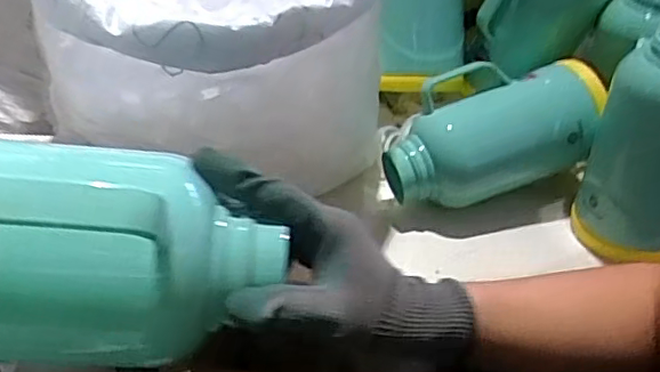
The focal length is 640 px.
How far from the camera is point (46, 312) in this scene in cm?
34.0

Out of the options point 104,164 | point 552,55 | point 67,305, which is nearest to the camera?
point 67,305

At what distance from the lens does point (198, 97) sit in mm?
620

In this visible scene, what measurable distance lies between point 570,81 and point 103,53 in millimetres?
569

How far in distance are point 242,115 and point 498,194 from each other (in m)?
0.356

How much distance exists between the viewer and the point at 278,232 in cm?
37.8

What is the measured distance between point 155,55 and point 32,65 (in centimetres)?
53.5

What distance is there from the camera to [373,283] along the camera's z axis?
1.290ft

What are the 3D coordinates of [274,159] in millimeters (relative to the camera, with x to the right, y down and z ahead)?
(-63, -30, 731)

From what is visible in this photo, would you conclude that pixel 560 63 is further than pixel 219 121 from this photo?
Yes

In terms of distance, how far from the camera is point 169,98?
0.623 meters

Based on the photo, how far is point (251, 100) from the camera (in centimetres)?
63.4

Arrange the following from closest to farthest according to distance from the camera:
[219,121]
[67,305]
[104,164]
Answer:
[67,305] → [104,164] → [219,121]

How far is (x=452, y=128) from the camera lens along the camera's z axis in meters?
0.806

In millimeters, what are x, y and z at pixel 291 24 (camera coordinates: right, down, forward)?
(-33, -140, 559)

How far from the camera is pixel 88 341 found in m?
0.354

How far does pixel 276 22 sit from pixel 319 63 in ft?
0.321

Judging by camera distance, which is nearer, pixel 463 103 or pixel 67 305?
pixel 67 305

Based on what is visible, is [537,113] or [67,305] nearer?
[67,305]

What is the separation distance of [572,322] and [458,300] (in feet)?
0.298

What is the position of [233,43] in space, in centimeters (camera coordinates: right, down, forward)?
(-8.2, -12.1, 54.7)

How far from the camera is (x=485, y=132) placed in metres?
0.804

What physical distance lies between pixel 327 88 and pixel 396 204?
227mm
